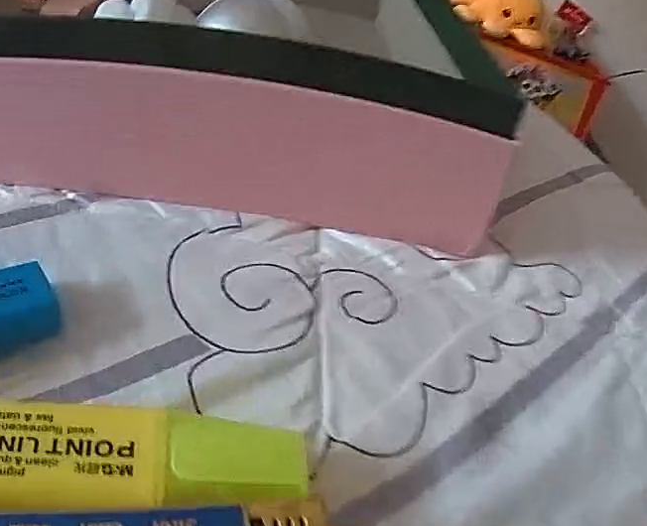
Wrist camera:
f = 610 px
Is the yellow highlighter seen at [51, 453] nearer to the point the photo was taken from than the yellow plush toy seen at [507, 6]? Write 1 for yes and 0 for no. 1
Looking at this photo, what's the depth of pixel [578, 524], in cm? 13.3 centimetres
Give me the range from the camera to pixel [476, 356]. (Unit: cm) 16.7 centimetres
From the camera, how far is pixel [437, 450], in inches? 5.5 inches
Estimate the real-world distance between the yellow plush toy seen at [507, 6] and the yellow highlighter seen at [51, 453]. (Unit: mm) 1122 millimetres
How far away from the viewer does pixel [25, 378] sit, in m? 0.125 metres
